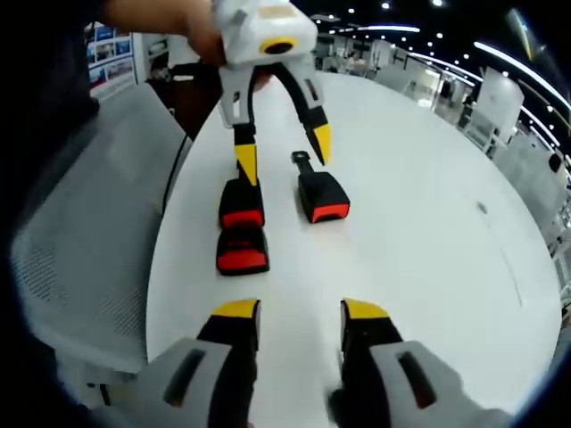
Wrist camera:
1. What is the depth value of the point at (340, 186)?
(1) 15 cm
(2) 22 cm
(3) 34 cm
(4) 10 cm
2
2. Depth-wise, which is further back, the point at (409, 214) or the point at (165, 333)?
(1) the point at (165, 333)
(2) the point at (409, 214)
2
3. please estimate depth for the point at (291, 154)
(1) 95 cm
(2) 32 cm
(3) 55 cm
2
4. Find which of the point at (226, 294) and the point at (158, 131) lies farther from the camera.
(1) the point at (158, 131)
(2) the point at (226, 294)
1
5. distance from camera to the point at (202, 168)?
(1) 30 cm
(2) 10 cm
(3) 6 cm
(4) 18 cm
1
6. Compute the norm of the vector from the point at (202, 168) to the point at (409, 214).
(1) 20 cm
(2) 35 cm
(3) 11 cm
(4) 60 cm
2
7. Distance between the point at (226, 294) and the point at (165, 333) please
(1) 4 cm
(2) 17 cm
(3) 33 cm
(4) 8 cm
4
